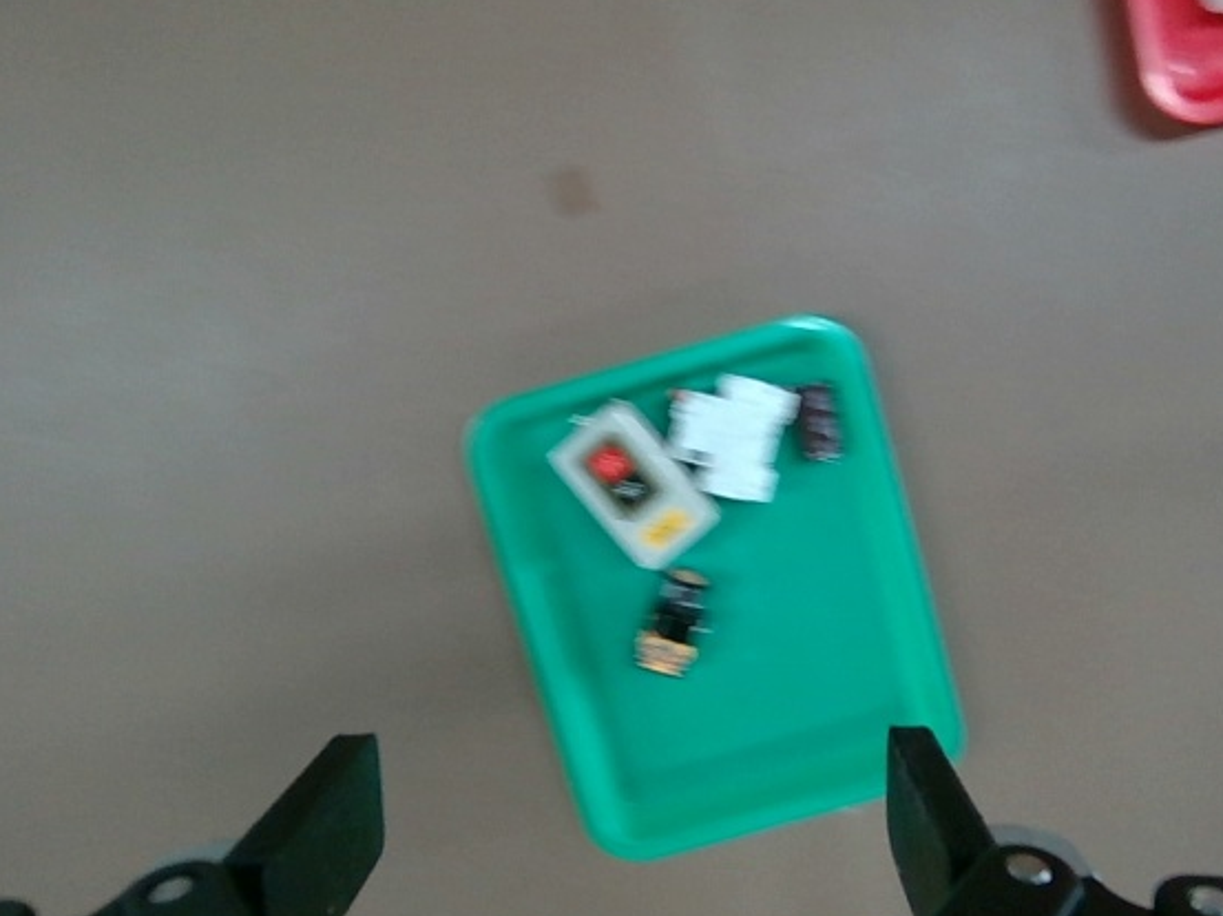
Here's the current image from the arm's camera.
1. What should the robot do to move the yellow label near (673, 523) to where the tray near (821, 651) is? Give the distances along the camera's left/right, up/down and forward/back.
Right: 10.2 cm, then down: 9.7 cm, then forward: 5.9 cm.
2. Fingers open to 10 cm. Is the tray near (821, 651) too wide for them? Write 1 for yes and 0 for no.
1
